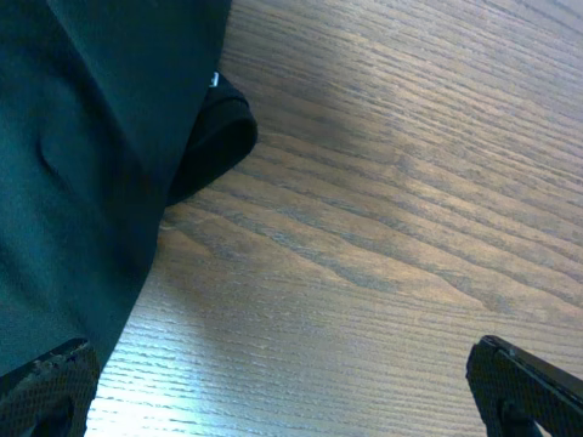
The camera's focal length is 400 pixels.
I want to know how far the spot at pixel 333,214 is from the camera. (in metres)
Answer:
0.215 metres or so.
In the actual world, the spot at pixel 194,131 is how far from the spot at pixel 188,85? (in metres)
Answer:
Roughly 0.021 metres in a straight line.
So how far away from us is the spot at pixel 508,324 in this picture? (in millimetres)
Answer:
235 millimetres from the camera.
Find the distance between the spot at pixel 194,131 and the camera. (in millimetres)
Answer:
I'd say 180 millimetres.
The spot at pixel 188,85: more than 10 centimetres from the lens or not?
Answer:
Yes.
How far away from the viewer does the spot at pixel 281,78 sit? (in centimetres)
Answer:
Roughly 21.5 centimetres from the viewpoint.
